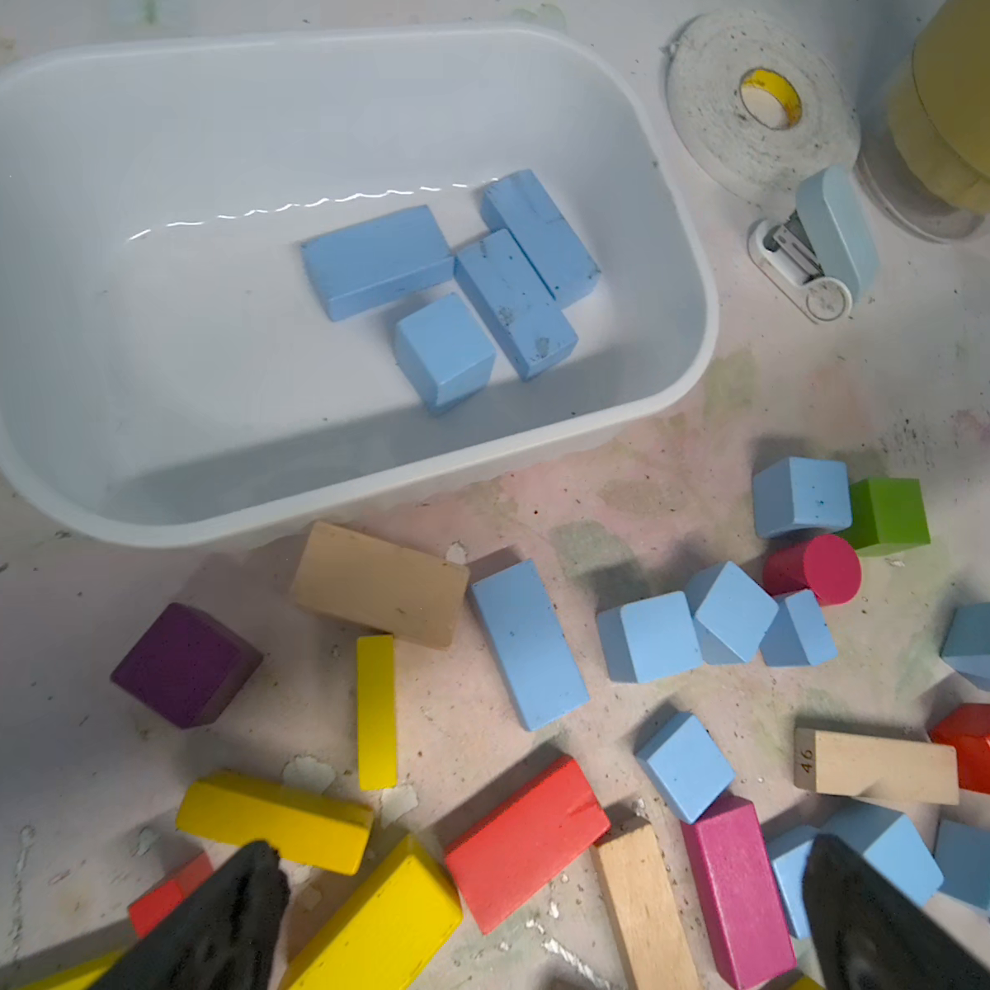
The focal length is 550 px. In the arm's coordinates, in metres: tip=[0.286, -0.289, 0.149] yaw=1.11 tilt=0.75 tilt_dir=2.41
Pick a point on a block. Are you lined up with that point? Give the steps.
Block: at (538, 668)
Spot straight below the gripper: (459, 751)
Offset right in the image ≈ 0.030 m
Offset up in the image ≈ 0.030 m
Image right, in the arm's axes = (cos(yaw), sin(yaw)) = (cos(1.11), sin(1.11)) = (0.445, 0.896)
Image up, in the arm's axes = (-sin(yaw), cos(yaw)) = (-0.896, 0.445)
Move = offset right × image right + offset up × image up = 0.030 × (0.445, 0.896) + 0.030 × (-0.896, 0.445) = (-0.014, 0.040) m
New position = tip + move = (0.286, -0.289) + (-0.014, 0.040) = (0.272, -0.249) m
Distance to move = √((-0.014)² + 0.040²) = 0.042 m
Lined up (within 0.02 m)? 0.042 ≥ 0.02, so no
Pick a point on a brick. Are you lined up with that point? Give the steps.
Brick: at (186, 668)
Spot straight below the gripper: (459, 751)
Offset right in the image ≈ -0.093 m
Offset up in the image ≈ 0.031 m
Image right, in the arm's axes = (cos(yaw), sin(yaw)) = (cos(1.11), sin(1.11)) = (0.445, 0.896)
Image up, in the arm's axes = (-sin(yaw), cos(yaw)) = (-0.896, 0.445)
Move = offset right × image right + offset up × image up = -0.093 × (0.445, 0.896) + 0.031 × (-0.896, 0.445) = (-0.069, -0.070) m
New position = tip + move = (0.286, -0.289) + (-0.069, -0.070) = (0.217, -0.359) m
Distance to move = √((-0.069)² + (-0.070)²) = 0.098 m
Lined up (within 0.02 m)? 0.098 ≥ 0.02, so no
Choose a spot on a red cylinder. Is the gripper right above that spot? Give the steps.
Red cylinder: at (818, 565)
Spot straight below the gripper: (459, 751)
Offset right in the image ≈ 0.154 m
Offset up in the image ≈ 0.071 m
Image right, in the arm's axes = (cos(yaw), sin(yaw)) = (cos(1.11), sin(1.11)) = (0.445, 0.896)
Image up, in the arm's axes = (-sin(yaw), cos(yaw)) = (-0.896, 0.445)
Move = offset right × image right + offset up × image up = 0.154 × (0.445, 0.896) + 0.071 × (-0.896, 0.445) = (0.005, 0.170) m
New position = tip + move = (0.286, -0.289) + (0.005, 0.170) = (0.291, -0.119) m
Distance to move = √(0.005² + 0.170²) = 0.170 m
Lined up (within 0.02 m)? 0.170 ≥ 0.02, so no
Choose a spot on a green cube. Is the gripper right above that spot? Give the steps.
Green cube: at (884, 500)
Spot straight below the gripper: (459, 751)
Offset right in the image ≈ 0.194 m
Offset up in the image ≈ 0.102 m
Image right, in the arm's axes = (cos(yaw), sin(yaw)) = (cos(1.11), sin(1.11)) = (0.445, 0.896)
Image up, in the arm's axes = (-sin(yaw), cos(yaw)) = (-0.896, 0.445)
Move = offset right × image right + offset up × image up = 0.194 × (0.445, 0.896) + 0.102 × (-0.896, 0.445) = (-0.005, 0.219) m
New position = tip + move = (0.286, -0.289) + (-0.005, 0.219) = (0.281, -0.070) m
Distance to move = √((-0.005)² + 0.219²) = 0.219 m
Lined up (within 0.02 m)? 0.219 ≥ 0.02, so no
